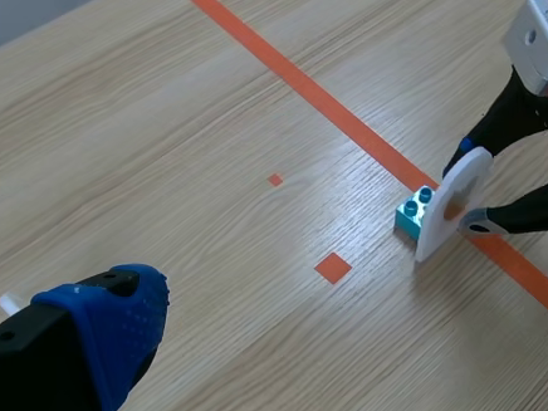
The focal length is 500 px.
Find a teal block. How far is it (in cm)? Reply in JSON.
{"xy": [411, 211], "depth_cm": 35.9}
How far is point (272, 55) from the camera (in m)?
0.455
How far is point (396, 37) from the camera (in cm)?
46.5
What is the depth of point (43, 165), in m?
0.403
